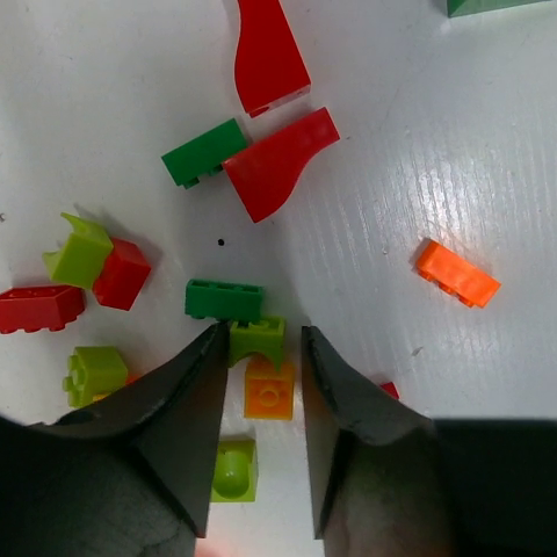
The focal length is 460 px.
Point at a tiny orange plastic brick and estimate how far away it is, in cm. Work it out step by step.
Position in the image: (268, 388)
Edges: (268, 419), (270, 362)
Span in pixels = √((270 − 268)² + (419 − 362)²) = 57 px
Real span ≈ 1.9 cm
Depth = focal length × real span / span in pixels = 460 × 1.9 / 57 = 15.3 cm
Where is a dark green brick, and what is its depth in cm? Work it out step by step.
Position in the image: (202, 156)
Edges: (170, 175), (243, 135)
Span in pixels = √((243 − 170)² + (175 − 135)²) = 83 px
Real span ≈ 2.4 cm
Depth = focal length × real span / span in pixels = 460 × 2.4 / 83 = 13.3 cm
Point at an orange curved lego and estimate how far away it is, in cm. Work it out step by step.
Position in the image: (457, 277)
Edges: (421, 254), (490, 299)
Span in pixels = √((490 − 421)² + (299 − 254)²) = 82 px
Real span ≈ 2.6 cm
Depth = focal length × real span / span in pixels = 460 × 2.6 / 82 = 14.6 cm
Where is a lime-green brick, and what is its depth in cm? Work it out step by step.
Position in the image: (76, 266)
Edges: (63, 283), (91, 222)
Span in pixels = √((91 − 63)² + (283 − 222)²) = 67 px
Real span ≈ 2.0 cm
Depth = focal length × real span / span in pixels = 460 × 2.0 / 67 = 13.7 cm
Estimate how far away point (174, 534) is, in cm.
8.1
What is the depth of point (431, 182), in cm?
13.9
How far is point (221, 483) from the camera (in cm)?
15.5
